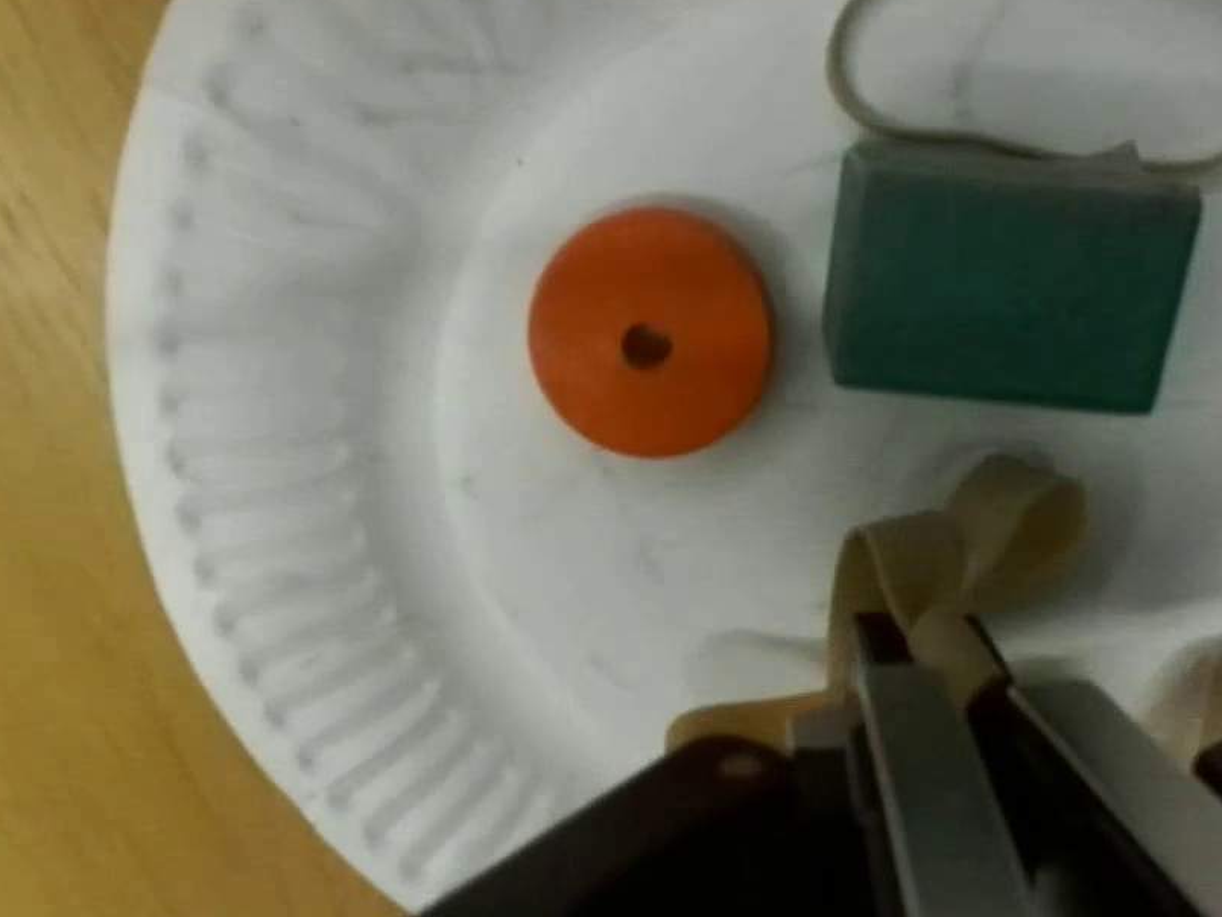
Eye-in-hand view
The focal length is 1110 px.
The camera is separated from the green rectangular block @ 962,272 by 15 cm.
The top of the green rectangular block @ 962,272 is 3 cm above the work surface.
